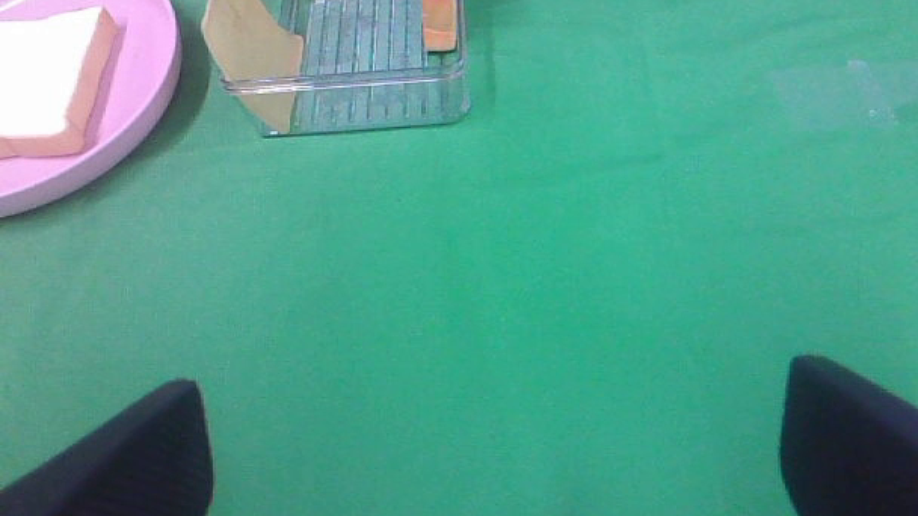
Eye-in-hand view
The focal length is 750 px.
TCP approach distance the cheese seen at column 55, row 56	35.8cm
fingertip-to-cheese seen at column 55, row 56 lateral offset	24.4cm left
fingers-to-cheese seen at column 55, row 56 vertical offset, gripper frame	0.5cm up
